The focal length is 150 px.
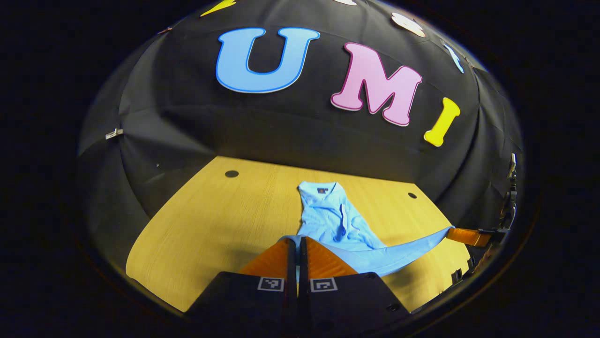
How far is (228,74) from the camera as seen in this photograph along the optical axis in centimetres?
34.1

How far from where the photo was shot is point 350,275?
6.6cm

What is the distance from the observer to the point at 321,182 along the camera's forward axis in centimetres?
54.0

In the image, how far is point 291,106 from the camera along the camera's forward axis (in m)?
0.439

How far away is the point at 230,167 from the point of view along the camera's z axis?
53.1cm

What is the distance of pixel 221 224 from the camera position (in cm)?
29.7

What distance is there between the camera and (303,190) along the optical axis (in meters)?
0.471

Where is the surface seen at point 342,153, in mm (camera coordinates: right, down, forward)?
(169, -82, 565)

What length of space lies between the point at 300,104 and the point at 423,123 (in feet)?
1.694

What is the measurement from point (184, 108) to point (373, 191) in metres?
0.825

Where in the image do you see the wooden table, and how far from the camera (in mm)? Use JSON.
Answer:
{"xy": [211, 225], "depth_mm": 284}

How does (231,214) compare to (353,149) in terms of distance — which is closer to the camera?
(231,214)

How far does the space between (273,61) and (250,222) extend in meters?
0.515

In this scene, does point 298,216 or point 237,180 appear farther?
point 237,180

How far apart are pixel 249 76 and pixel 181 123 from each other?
353 millimetres

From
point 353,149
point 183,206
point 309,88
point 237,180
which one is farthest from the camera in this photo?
point 353,149

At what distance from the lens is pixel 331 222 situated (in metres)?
0.350

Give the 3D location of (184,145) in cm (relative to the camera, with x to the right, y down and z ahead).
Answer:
(-49.2, -12.8, 49.3)

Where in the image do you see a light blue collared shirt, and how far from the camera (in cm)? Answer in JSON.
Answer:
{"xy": [335, 218], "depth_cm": 36.1}
